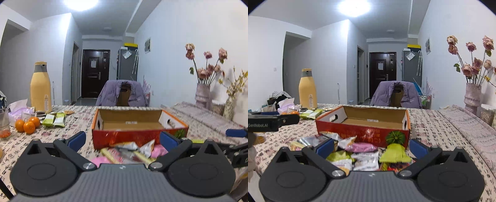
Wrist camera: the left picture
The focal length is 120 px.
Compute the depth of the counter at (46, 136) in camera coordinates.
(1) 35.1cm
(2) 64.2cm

1

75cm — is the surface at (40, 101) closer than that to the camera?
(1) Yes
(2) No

1

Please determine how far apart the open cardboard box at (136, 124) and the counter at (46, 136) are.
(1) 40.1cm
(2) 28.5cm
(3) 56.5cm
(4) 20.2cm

1

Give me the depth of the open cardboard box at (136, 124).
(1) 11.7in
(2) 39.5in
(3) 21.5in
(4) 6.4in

3

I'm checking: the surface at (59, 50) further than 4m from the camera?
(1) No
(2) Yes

1

